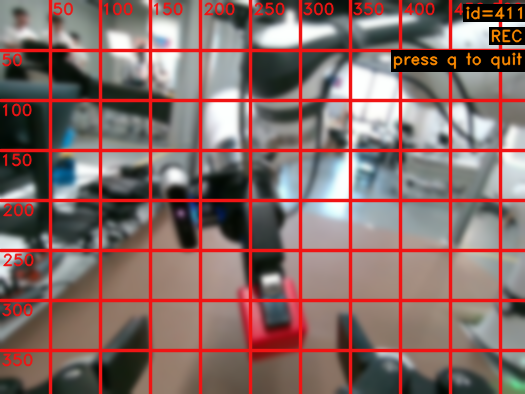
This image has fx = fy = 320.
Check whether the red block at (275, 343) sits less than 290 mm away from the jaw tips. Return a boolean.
True
